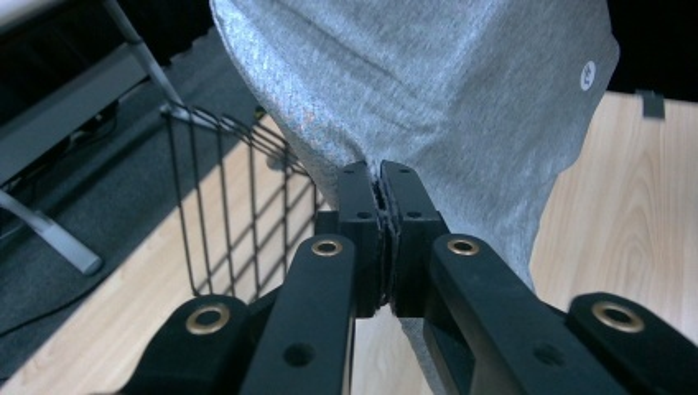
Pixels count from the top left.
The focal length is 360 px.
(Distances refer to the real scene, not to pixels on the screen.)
How far do you reckon the spot at pixel (552,265) is from the spot at pixel (581,257)? Answer in a sentence.
The spot at pixel (552,265) and the spot at pixel (581,257) sit about 0.030 m from each other.
Looking at this photo, what's the depth of the spot at pixel (83,308)? Answer in a sentence.
Looking through the camera, the spot at pixel (83,308) is about 0.391 m away.
Report the depth difference of the spot at pixel (45,99) with respect to the spot at pixel (552,265). Answer in a sentence.
The additional distance from the camera to the spot at pixel (45,99), beyond the spot at pixel (552,265), is 1.000 m.
the depth at the spot at pixel (435,272)? Answer in a sentence.
The spot at pixel (435,272) lies at roughly 0.074 m from the camera.
